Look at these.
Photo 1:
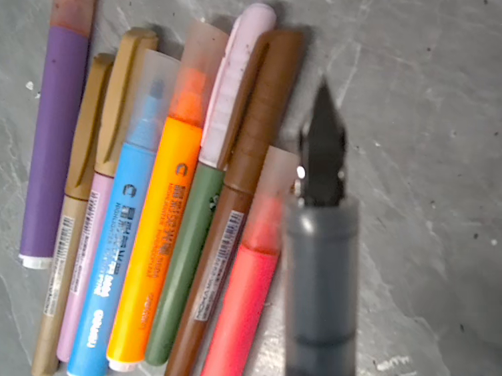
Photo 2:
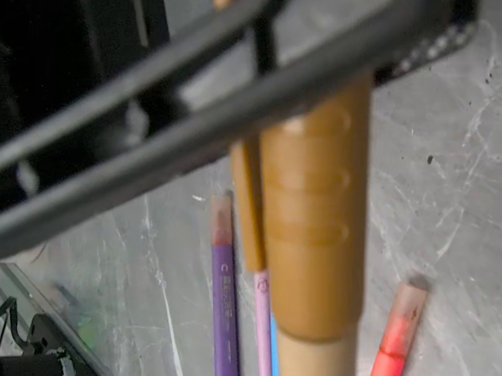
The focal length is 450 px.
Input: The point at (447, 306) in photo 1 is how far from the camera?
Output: roughly 14.3 cm
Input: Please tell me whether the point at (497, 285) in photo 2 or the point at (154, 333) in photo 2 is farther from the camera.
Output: the point at (154, 333) in photo 2
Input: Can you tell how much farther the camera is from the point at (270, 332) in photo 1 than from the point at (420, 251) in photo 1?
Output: roughly 2.4 cm
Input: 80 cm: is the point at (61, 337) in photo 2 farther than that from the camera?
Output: no
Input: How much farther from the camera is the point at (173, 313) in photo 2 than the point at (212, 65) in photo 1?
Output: 19.1 cm
